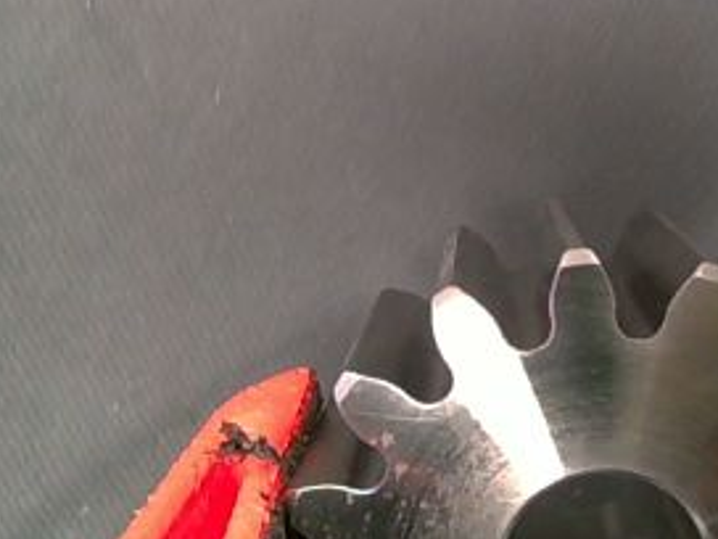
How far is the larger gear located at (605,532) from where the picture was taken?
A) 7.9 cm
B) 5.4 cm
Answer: A) 7.9 cm
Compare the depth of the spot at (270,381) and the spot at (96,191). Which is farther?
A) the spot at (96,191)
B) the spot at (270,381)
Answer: A) the spot at (96,191)
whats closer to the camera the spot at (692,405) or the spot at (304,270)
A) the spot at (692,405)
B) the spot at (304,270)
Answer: A) the spot at (692,405)
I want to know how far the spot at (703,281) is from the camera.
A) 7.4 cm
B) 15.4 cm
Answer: A) 7.4 cm
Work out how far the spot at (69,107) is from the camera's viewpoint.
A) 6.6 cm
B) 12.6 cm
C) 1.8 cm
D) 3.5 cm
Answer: B) 12.6 cm
